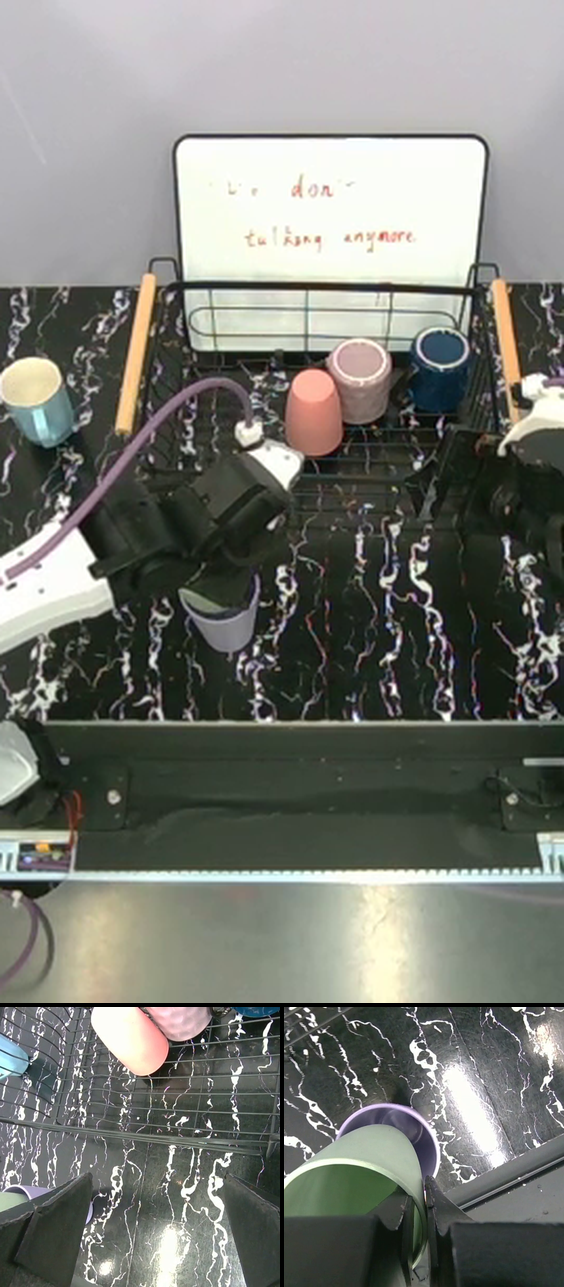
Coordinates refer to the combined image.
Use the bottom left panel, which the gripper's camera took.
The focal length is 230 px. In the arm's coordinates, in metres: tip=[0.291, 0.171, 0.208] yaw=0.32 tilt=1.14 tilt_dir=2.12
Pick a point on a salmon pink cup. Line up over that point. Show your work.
Salmon pink cup: pixel (129, 1039)
Where the gripper would land: (218, 1189)
Gap right in the picture ≈ -0.081 m
Gap up in the picture ≈ 0.194 m
Picture right, in the arm's axes = (cos(yaw), sin(yaw)) = (cos(0.32), sin(0.32)) = (0.949, 0.315)
Picture up, in the arm's axes = (-sin(yaw), cos(yaw)) = (-0.315, 0.949)
Move = gap right × picture right + gap up × picture up = -0.081 × (0.949, 0.315) + 0.194 × (-0.315, 0.949) = (-0.138, 0.159) m
Target = tip + move = (0.291, 0.171) + (-0.138, 0.159) = (0.153, 0.330) m
Length of the move = √((-0.138)² + 0.159²) = 0.211 m
Already lined up (within 0.02 m)? 0.211 ≥ 0.02, so no
